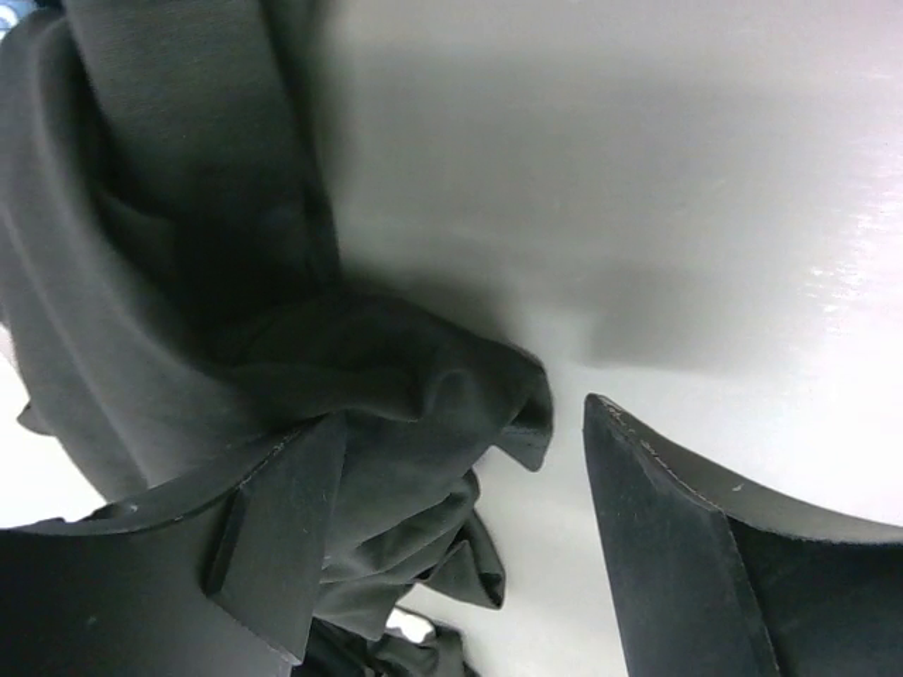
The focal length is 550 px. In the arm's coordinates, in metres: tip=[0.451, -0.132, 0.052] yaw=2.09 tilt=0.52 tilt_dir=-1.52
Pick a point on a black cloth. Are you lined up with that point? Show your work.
Black cloth: at (186, 320)
Going straight down, the gripper lands at: (467, 402)
Error right in the picture ≈ -0.049 m
Error up in the picture ≈ 0.037 m
Picture right, in the arm's axes = (cos(yaw), sin(yaw)) = (cos(2.09), sin(2.09)) = (-0.496, 0.868)
Picture up, in the arm's axes = (-sin(yaw), cos(yaw)) = (-0.868, -0.496)
Move = error right · picture right + error up · picture up = -0.049 · (-0.496, 0.868) + 0.037 · (-0.868, -0.496) = (-0.008, -0.061) m
Target = tip + move = (0.451, -0.132) + (-0.008, -0.061) = (0.443, -0.193) m
Distance to move = √((-0.008)² + (-0.061)²) = 0.062 m
Lined up (within 0.02 m)? 0.062 ≥ 0.02, so no
